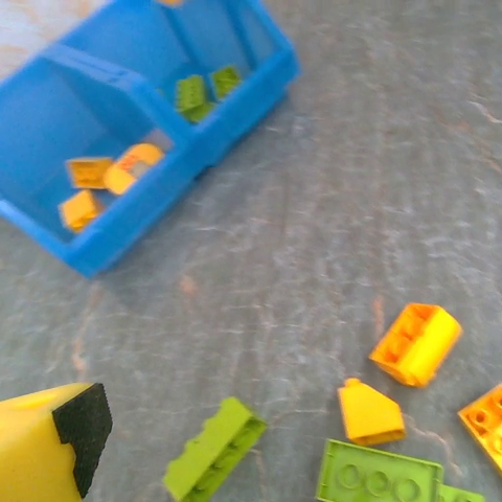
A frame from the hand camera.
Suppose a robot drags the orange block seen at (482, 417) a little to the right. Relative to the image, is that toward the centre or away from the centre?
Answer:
away from the centre
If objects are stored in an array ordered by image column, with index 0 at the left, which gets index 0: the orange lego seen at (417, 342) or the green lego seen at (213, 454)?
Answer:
the green lego
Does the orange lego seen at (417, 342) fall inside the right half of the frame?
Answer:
yes
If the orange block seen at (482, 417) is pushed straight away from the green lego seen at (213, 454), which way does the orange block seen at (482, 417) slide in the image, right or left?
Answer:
right
